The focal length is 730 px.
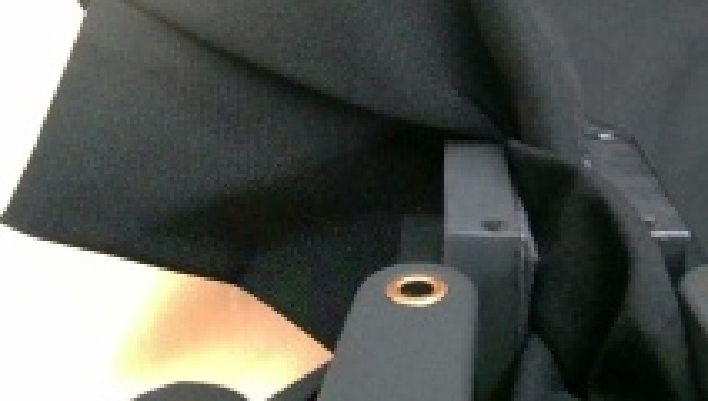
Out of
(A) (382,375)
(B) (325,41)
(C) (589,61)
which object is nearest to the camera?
(A) (382,375)

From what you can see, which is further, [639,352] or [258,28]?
[258,28]

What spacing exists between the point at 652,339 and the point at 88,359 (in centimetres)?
10.4

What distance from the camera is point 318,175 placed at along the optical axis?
0.385ft

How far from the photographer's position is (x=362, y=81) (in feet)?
0.353

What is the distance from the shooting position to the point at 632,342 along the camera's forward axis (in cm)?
7.0

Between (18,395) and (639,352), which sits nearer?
(639,352)

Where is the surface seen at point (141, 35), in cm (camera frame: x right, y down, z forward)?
(-3.2, -2.5, 11.6)

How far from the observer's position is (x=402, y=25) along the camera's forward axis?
10.8 cm

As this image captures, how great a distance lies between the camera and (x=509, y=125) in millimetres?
105

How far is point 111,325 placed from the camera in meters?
0.142

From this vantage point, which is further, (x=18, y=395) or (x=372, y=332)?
(x=18, y=395)

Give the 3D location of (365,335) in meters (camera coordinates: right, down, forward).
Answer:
(0.001, 0.012, 0.067)

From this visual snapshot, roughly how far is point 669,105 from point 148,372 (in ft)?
0.433

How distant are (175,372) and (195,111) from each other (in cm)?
5.4

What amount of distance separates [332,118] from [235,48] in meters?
0.018

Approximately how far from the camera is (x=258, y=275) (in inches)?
4.92

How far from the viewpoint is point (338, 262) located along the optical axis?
0.122 meters

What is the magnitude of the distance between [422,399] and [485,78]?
60 millimetres

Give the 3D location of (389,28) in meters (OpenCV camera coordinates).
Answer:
(0.005, -0.026, 0.108)

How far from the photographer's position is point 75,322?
5.53 inches

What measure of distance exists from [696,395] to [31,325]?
0.115 m

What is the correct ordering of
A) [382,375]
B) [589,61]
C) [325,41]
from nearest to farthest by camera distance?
[382,375], [325,41], [589,61]
